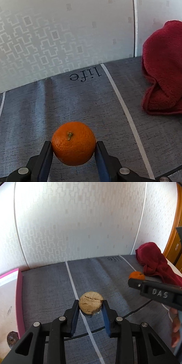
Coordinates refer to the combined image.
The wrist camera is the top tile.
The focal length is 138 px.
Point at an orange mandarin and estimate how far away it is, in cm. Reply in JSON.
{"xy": [74, 143], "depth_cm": 10.3}
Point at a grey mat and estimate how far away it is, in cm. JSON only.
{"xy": [76, 97], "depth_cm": 20.5}
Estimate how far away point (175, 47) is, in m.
0.134
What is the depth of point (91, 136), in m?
0.112
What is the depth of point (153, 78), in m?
0.161
